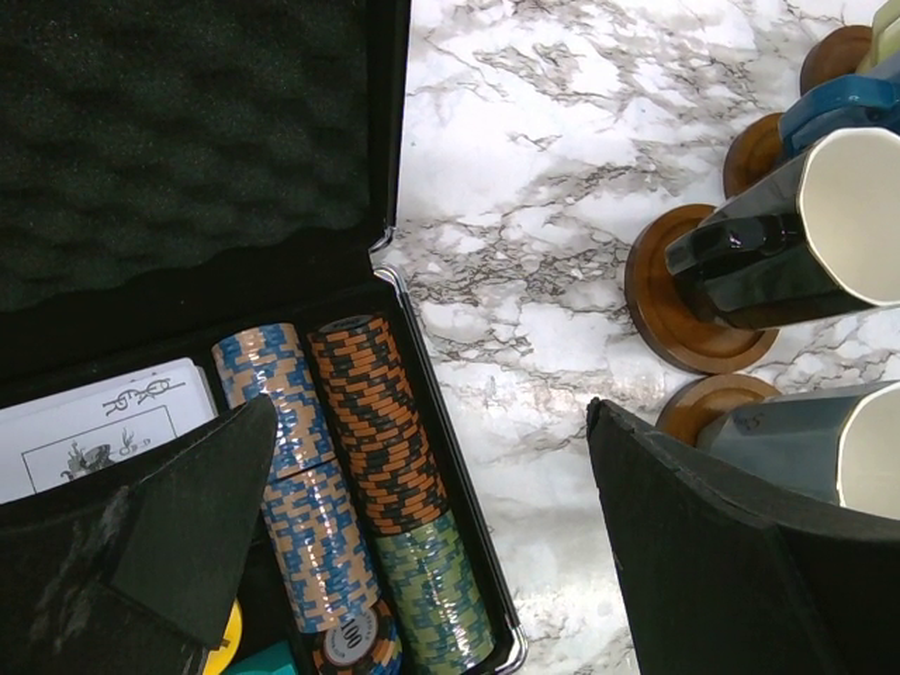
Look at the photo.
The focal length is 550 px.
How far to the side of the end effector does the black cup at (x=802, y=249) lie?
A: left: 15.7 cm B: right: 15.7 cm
B

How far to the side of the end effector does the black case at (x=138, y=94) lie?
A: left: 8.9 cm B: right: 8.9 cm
A

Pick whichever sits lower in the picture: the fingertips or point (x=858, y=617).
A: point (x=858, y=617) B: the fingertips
A

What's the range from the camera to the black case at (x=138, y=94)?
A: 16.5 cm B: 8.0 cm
A

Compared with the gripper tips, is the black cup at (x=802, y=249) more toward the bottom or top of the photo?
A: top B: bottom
A

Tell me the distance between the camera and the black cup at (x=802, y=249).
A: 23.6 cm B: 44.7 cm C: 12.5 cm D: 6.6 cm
A

